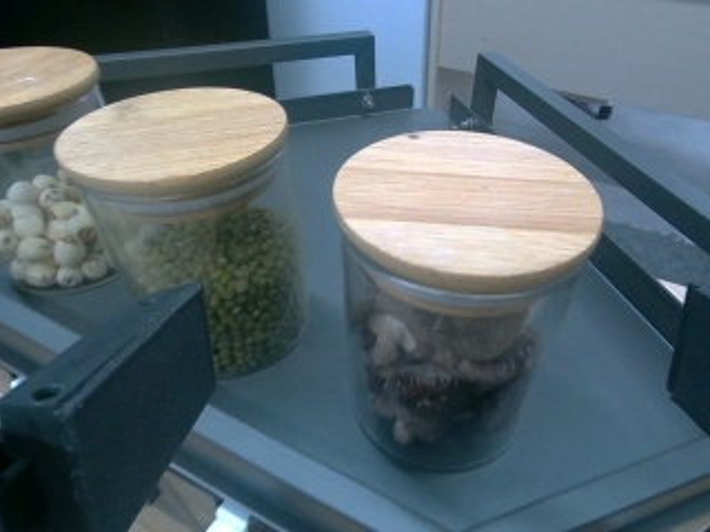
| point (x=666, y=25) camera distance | 114.9 centimetres. |
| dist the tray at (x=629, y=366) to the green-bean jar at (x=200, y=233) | 15.8 centimetres. |
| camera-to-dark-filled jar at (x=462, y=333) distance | 10.6 centimetres. |
